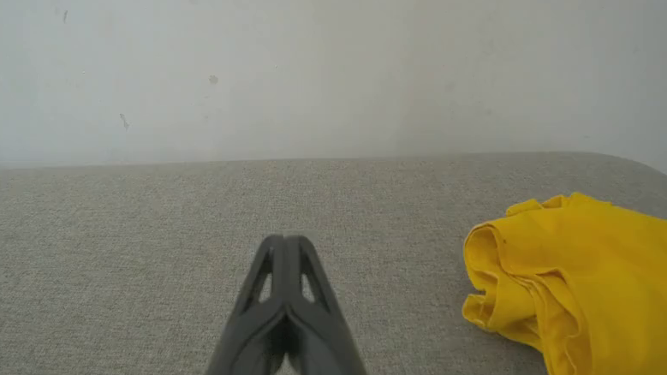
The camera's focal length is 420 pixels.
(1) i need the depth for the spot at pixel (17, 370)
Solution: 19.2 cm
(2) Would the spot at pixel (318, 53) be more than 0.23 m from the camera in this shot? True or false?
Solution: True
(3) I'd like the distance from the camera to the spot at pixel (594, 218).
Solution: 23.9 cm
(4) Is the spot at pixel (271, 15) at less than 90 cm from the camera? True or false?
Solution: True
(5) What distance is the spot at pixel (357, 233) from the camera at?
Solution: 29.1 cm
